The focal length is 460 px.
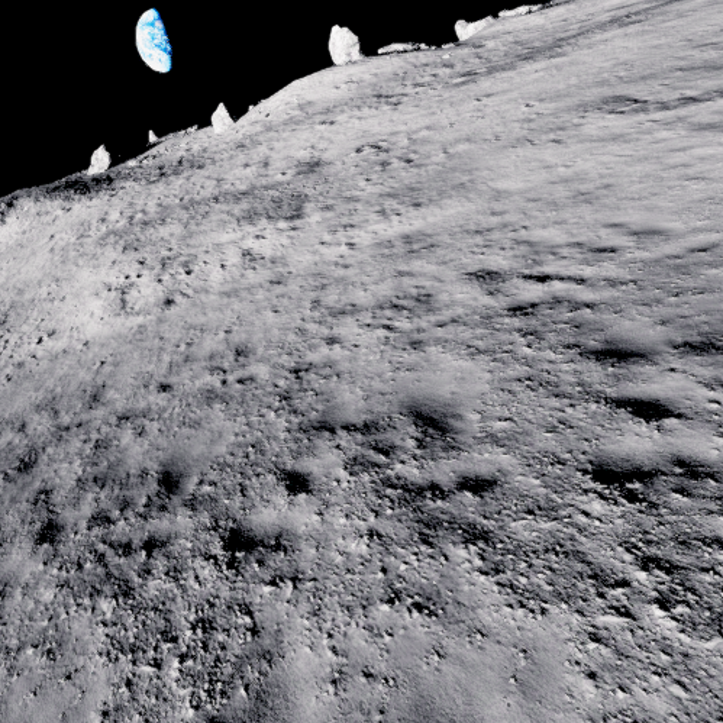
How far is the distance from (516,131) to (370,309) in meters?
11.0

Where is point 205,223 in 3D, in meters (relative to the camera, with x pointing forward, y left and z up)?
(23.14, 7.74, 6.69)

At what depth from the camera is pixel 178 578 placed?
16.7 ft

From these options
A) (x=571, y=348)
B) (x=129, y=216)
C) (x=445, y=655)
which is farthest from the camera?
(x=129, y=216)

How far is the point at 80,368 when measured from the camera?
1348 centimetres

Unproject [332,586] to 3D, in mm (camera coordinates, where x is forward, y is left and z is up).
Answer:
(4338, 286, -2187)

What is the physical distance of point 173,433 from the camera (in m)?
8.28

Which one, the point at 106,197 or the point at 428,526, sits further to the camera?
the point at 106,197

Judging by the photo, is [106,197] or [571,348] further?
[106,197]

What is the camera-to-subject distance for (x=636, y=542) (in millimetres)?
3777

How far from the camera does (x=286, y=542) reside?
5039mm

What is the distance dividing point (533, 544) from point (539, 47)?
105 feet

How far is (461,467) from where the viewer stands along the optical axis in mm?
5183

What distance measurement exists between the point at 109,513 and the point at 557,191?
11.9 metres

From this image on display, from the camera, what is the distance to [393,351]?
8.22 m

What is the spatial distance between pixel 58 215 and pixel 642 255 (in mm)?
46781

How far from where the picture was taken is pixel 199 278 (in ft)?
55.6

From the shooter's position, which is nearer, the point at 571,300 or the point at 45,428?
the point at 571,300

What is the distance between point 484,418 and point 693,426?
208 cm

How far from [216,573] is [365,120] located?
28.9 m

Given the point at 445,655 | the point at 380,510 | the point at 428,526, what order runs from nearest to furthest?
1. the point at 445,655
2. the point at 428,526
3. the point at 380,510

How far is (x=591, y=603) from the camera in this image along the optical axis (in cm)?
347

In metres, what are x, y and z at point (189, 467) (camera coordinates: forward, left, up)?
(7.11, 2.72, -1.68)
